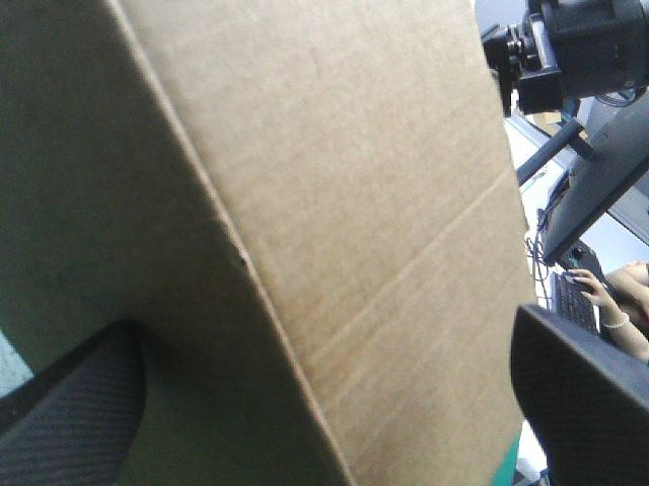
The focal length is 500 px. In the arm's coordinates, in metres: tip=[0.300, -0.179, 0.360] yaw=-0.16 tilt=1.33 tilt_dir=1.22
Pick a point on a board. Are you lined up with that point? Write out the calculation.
Board: at (354, 201)
Going straight down, the gripper lands at: (327, 349)
Offset right in the picture ≈ -0.009 m, ignoring height (the point only appears right of the landing spot because of the viewpoint)
Offset up in the picture ≈ 0.024 m
Picture right, in the arm's axes = (cos(yaw), sin(yaw)) = (cos(-0.16), sin(-0.16)) = (0.987, -0.159)
Picture up, in the arm's axes = (-sin(yaw), cos(yaw)) = (0.159, 0.987)
Move = offset right * picture right + offset up * picture up = -0.009 * (0.987, -0.159) + 0.024 * (0.159, 0.987) = (-0.005, 0.025) m
New position = tip + move = (0.300, -0.179) + (-0.005, 0.025) = (0.295, -0.154) m
Distance to move = sqrt((-0.005)^2 + 0.025^2) = 0.025 m
Lined up (within 0.02 m)? 0.025 >= 0.02, so no
